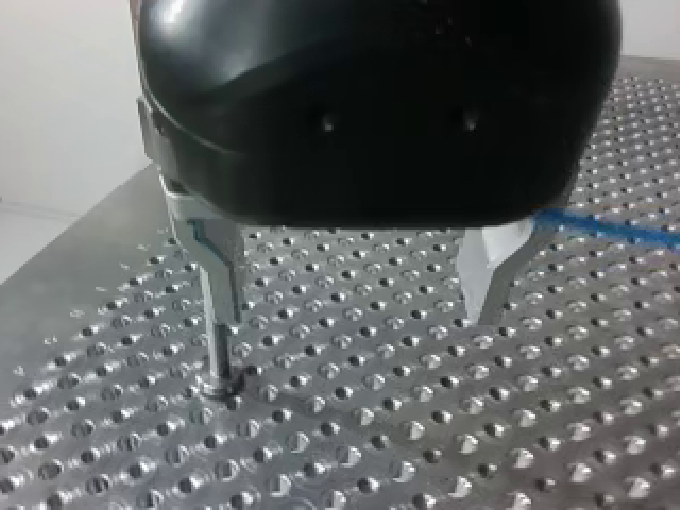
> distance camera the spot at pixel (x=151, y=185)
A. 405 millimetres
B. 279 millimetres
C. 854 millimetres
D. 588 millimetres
A. 405 millimetres
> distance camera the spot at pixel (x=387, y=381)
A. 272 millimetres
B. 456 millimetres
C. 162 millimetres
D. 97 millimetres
A. 272 millimetres
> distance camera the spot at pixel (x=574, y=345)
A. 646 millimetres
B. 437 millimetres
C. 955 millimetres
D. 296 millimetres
D. 296 millimetres
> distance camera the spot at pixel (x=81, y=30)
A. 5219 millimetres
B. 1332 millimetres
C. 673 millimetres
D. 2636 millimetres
B. 1332 millimetres
